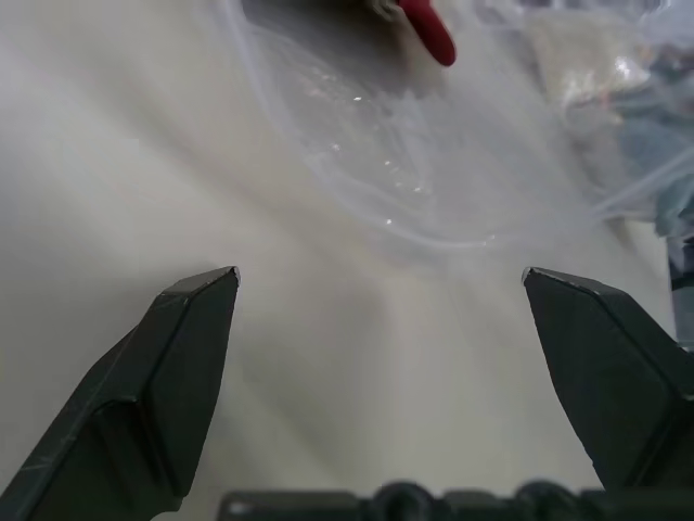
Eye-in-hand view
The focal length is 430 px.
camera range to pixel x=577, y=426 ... 8.0 cm.
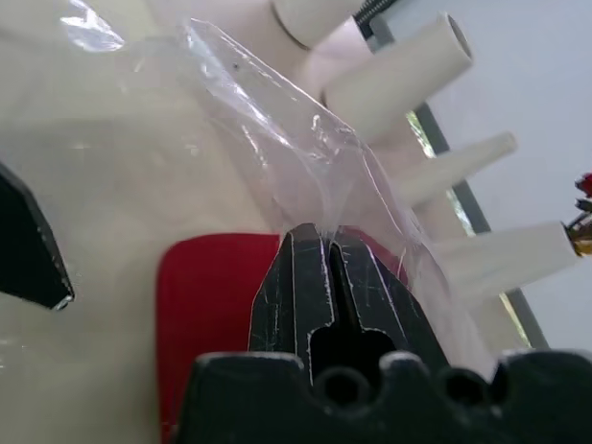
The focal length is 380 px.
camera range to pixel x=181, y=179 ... 21.4 cm.
